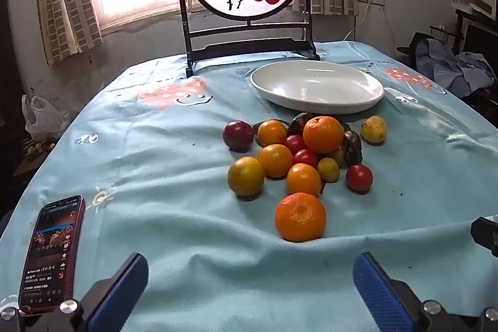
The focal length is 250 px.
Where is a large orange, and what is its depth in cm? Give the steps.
Pixel: (300, 215)
Opposite edges: (274, 217), (326, 217)
Apparent size = 326 - 274 = 52 px
Actual size ~ 4.4 cm
Distance from the camera = focal length * actual size / apparent size = 250 * 4.4 / 52 = 21.2 cm
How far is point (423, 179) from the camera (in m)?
0.256
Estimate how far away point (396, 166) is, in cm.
28.2
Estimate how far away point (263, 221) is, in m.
0.238
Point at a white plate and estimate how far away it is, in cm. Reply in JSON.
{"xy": [325, 88], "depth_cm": 46.4}
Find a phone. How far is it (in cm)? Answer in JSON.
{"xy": [48, 274], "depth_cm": 18.4}
